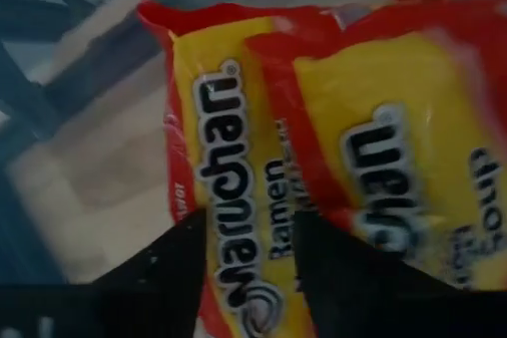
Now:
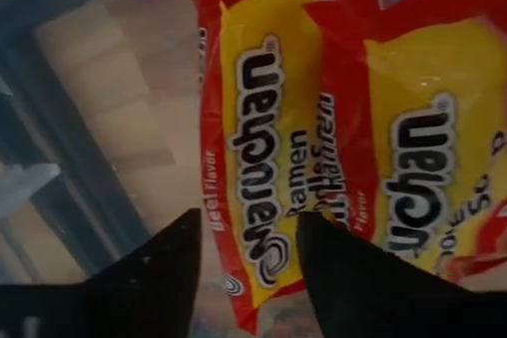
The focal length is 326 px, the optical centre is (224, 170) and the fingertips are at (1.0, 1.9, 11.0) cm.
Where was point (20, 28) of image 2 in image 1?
out of view
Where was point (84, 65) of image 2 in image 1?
[39, 188]
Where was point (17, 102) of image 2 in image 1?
out of view
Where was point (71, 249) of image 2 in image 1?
out of view
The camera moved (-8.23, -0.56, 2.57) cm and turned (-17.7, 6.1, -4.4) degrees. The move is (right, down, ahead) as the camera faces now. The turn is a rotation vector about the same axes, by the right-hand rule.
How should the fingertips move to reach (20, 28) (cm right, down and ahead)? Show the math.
Match in image 1: out of view, so can't triangulate
Depth: about 19.4 cm
Right of the camera: about -12.3 cm
Down from the camera: about -8.6 cm
From the fingertips = (right, down, depth) - fingertips = (-12.3, -8.6, 19.4) - (1.0, 1.9, 11.0) = (-13.3, -10.5, 8.4) cm
Between the fingers? no
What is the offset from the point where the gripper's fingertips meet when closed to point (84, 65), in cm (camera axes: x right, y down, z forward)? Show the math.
Match in image 1: (39, 188)
Lens distortion: small
Without the rotation = (39, 188) rotated by (17.7, -6.1, 4.4) degrees = (-16, 65)
Parallax in x = -16 - 84 = -100 px
Pixels from centre = -16 - 224 = -240 px
Depth = (focal length * move right - pixels from centre * move ahead) / parallax = (326 * (-8.23) - (-240) * 2.57) / (-100) = (-2682.98 - (-616.8)) / (-100) = -2066.18 / (-100) = 20.7 cm
Right of the camera = (x - centre x) * depth / focal length = (84 - 224) * 20.7 / 326 = -8.9 cm
Down from the camera = (y - centre y) * depth / focal length = (65 - 170) * 20.7 / 326 = -6.7 cm
From the fingertips = (right, down, depth) - fingertips = (-8.9, -6.7, 20.7) - (1.0, 1.9, 11.0) = (-9.9, -8.6, 9.7) cm
Between the fingers? no
